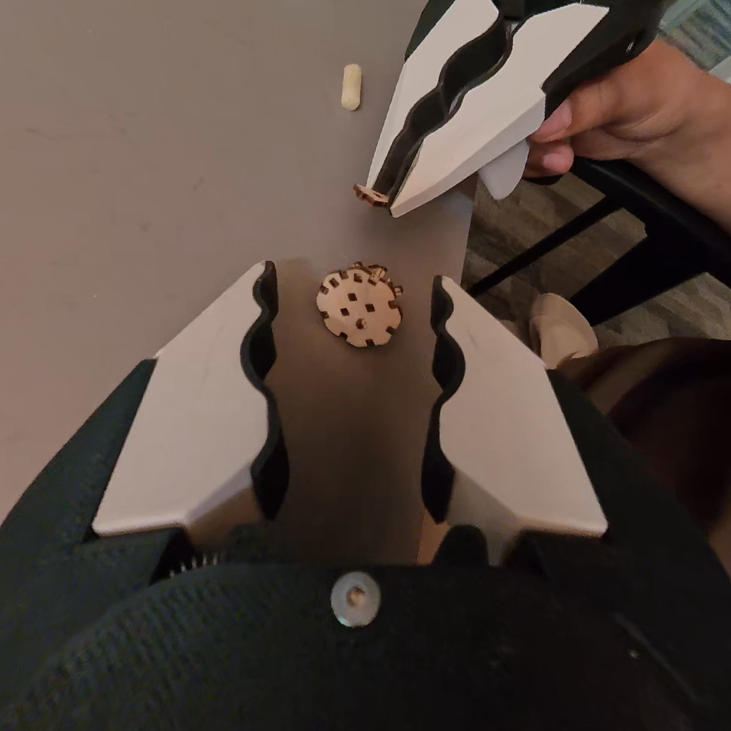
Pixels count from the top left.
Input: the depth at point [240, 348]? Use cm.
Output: approximately 9.6 centimetres
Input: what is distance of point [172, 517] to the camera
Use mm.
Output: approximately 66 millimetres
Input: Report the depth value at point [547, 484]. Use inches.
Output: approximately 2.8 inches
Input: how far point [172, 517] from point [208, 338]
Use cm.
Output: approximately 4.5 centimetres
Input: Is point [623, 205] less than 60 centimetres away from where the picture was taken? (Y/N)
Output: Y
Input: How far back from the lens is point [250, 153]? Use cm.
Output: approximately 17.3 centimetres
